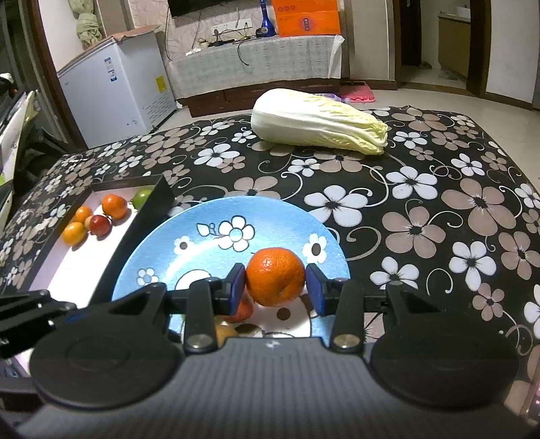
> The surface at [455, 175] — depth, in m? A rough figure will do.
0.28 m
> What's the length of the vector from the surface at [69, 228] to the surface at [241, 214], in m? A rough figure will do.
0.27 m
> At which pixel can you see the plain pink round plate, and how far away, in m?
no plain pink round plate in this image
